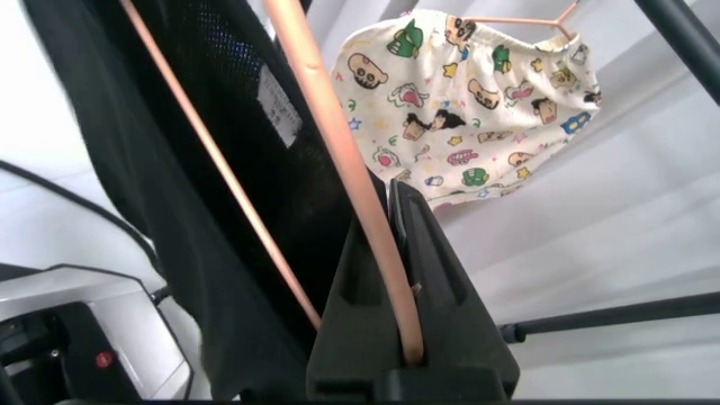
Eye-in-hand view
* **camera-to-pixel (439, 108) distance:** 493 millimetres
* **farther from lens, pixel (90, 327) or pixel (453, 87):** pixel (90, 327)
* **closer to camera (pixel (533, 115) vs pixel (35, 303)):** pixel (533, 115)
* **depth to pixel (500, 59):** 426 millimetres
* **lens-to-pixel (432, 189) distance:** 681 millimetres
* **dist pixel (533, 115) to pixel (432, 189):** 221 millimetres
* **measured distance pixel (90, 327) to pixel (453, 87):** 832 millimetres
